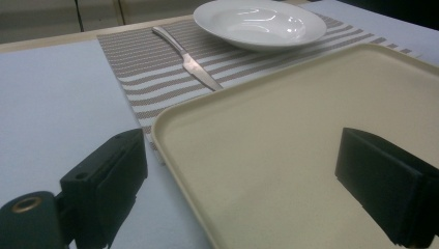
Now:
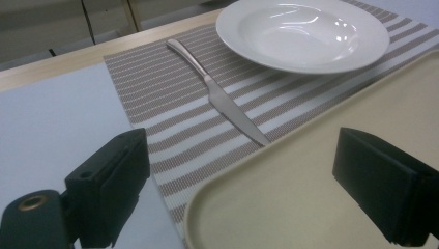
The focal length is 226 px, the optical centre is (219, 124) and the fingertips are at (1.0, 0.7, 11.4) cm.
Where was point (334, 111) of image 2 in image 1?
[282, 72]
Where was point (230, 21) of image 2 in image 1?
[205, 13]
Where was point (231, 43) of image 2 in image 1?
[203, 25]
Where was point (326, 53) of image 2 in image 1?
[280, 39]
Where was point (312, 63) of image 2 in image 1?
[268, 42]
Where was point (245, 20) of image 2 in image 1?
[219, 15]
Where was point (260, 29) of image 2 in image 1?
[230, 23]
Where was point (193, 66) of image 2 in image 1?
[173, 44]
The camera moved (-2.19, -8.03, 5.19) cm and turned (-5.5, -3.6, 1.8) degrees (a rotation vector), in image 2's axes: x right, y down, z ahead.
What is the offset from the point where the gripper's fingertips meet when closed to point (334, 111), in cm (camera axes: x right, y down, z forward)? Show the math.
Same point in image 1: (282, 72)
Lens distortion: small
Corrected for the turn = (282, 72) rotated by (5.5, 3.6, -1.8) degrees = (298, 45)
Shift in y = 45 - 111 = -66 px
Pixels from centre = 45 - 124 = -79 px
Depth = (focal length × move down - pixels from centre × move ahead) / shift = (226 × (-8.03) - (-79) × 5.19) / (-66) = (-1814.78 - (-410.01)) / (-66) = -1404.77 / (-66) = 21.3 cm
Right of the camera = (x - centre x) × depth / focal length = (334 - 219) × 21.3 / 226 = 10.8 cm
Down from the camera = (y - centre y) × depth / focal length = (111 - 124) × 21.3 / 226 = -1.2 cm
Offset = (right, down, depth) - fingertips = (10.8, -1.2, 21.3) - (1.0, 0.7, 11.4) = (9.8, -1.9, 9.9) cm
Is that point where the fingertips would close? no
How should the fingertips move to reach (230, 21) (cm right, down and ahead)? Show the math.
Same point in image 1: (205, 13)
Lens distortion: small
Corrected for the turn = (205, 13) rotated by (5.5, 3.6, -1.8) degrees = (215, -15)
Shift in y = -15 - 21 = -36 px
Pixels from centre = -15 - 124 = -139 px
Depth = (focal length × move down - pixels from centre × move ahead) / shift = (226 × (-8.03) - (-139) × 5.19) / (-36) = (-1814.78 - (-721.41)) / (-36) = -1093.37 / (-36) = 30.4 cm
Right of the camera ≈ 1.4 cm
Down from the camera ≈ -14.0 cm
Offset = (right, down, depth) - fingertips = (1.4, -14.0, 30.4) - (1.0, 0.7, 11.4) = (0.4, -14.7, 19.0) cm
Is that point where the fingertips would close? no
